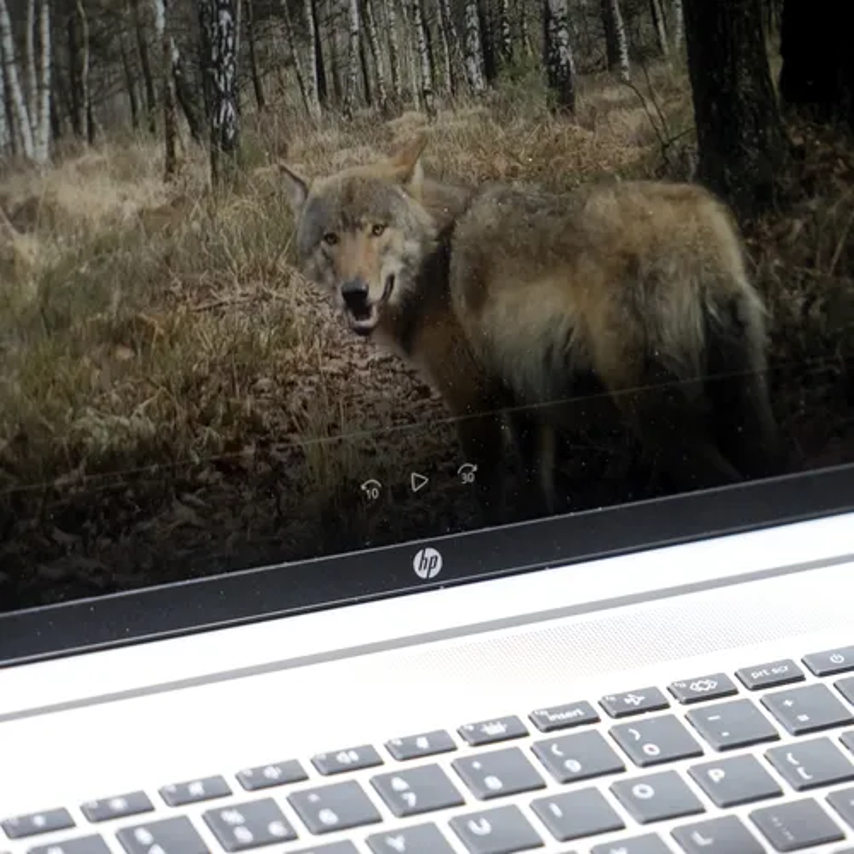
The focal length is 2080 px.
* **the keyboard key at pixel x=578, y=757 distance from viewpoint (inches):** 18.3
